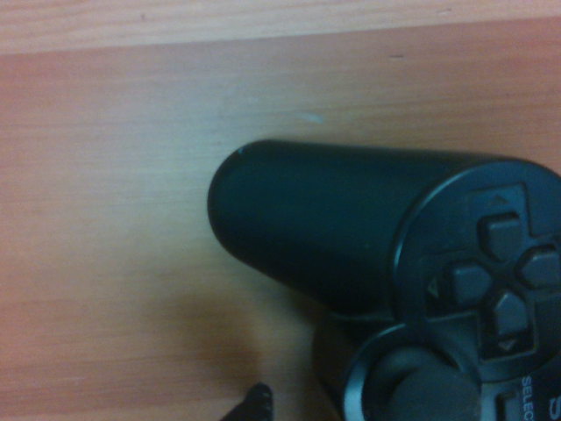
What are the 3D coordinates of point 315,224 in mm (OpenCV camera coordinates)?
(7, 4, 112)

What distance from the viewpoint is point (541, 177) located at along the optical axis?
10.1 cm

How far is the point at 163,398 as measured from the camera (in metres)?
0.152

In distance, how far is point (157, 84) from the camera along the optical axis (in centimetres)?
14.2

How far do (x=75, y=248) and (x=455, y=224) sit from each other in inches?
3.98

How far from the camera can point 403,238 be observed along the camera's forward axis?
0.098m

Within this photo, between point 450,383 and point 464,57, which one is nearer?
point 450,383

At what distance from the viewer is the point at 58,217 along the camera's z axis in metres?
0.146

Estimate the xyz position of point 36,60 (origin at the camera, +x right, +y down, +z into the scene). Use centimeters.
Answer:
(-6.5, -3.8, 14.2)

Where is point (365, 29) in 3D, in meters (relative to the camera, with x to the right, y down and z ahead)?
(0.022, -0.047, 0.142)

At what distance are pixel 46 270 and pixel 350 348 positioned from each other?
3.58 inches

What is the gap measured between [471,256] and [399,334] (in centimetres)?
2.0

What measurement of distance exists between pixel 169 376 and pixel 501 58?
4.97 inches

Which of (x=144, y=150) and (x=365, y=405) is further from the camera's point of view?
(x=144, y=150)

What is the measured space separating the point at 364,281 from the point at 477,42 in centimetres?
7.9

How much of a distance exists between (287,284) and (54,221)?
68 millimetres

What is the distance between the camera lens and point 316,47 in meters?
0.142

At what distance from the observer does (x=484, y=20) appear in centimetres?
14.2

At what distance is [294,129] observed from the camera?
14.4 cm

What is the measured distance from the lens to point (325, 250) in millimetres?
110

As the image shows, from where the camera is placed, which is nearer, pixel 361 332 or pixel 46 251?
pixel 361 332
